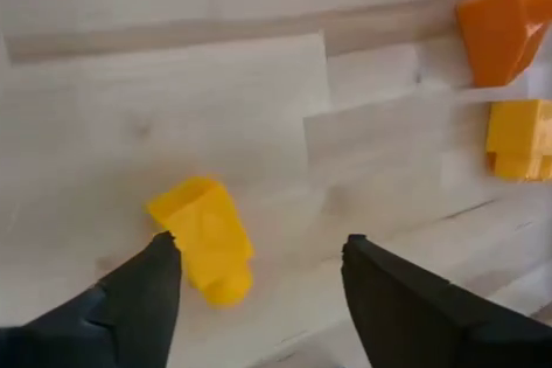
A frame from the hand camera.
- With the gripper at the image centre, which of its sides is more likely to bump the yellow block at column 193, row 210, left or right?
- Left
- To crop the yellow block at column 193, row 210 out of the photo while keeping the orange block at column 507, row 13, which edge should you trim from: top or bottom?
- Bottom
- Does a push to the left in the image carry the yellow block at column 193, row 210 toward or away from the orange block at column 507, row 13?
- Away from
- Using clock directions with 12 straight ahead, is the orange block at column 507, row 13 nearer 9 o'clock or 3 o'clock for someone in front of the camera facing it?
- 9 o'clock
